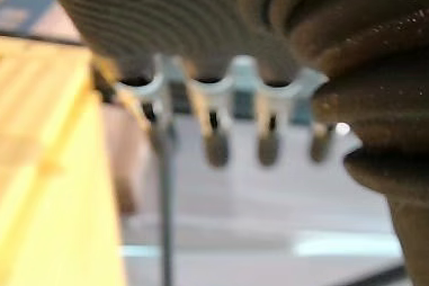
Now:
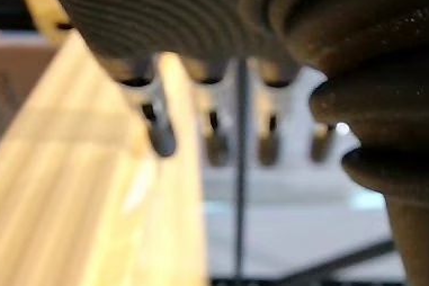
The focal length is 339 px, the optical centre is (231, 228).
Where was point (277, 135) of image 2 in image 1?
on the gripper
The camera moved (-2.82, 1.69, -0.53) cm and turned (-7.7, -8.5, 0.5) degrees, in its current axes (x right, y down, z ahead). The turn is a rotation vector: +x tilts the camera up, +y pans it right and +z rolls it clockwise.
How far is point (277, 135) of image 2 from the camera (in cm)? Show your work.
Match in image 1: it moves with the camera, so can't triangulate
Depth ~ 14.3 cm
